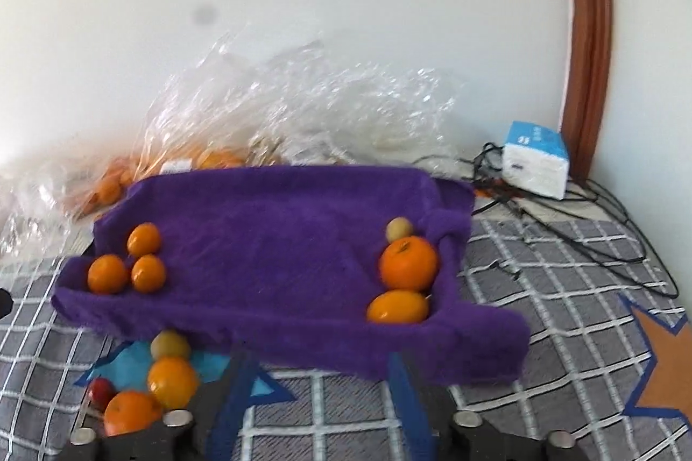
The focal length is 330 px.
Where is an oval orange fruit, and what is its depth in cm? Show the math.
Position in the image: (395, 306)
Edge pixels: (368, 306), (428, 306)
Size in pixels = 428 - 368 = 60 px
Actual size ≈ 3.9 cm
Distance from the camera = focal length · actual size / size in pixels = 330 · 3.9 / 60 = 21.4 cm
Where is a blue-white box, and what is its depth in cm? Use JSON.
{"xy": [535, 160], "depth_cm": 32.9}
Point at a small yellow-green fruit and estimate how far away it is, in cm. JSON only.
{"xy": [168, 342], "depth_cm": 20.2}
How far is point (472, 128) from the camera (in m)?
0.46
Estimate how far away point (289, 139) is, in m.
0.38
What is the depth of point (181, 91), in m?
0.37
